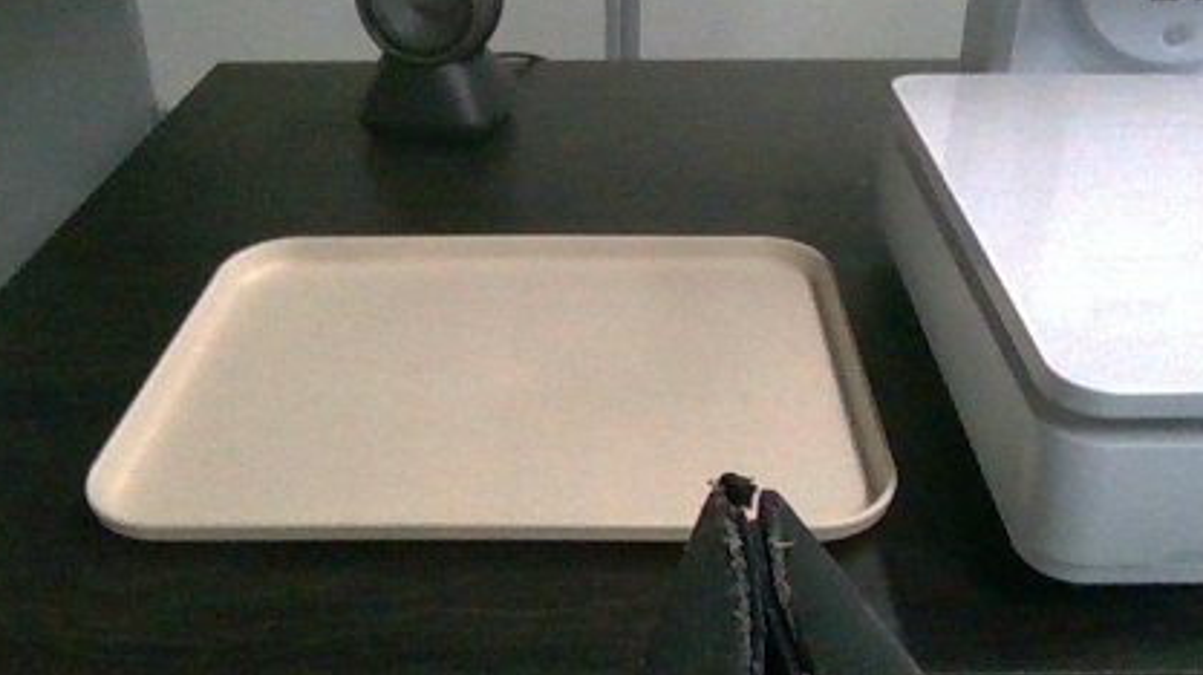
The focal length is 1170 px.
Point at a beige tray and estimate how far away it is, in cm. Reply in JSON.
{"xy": [503, 390], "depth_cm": 49.7}
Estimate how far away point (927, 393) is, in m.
0.485
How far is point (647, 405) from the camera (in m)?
0.483
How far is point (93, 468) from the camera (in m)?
0.431
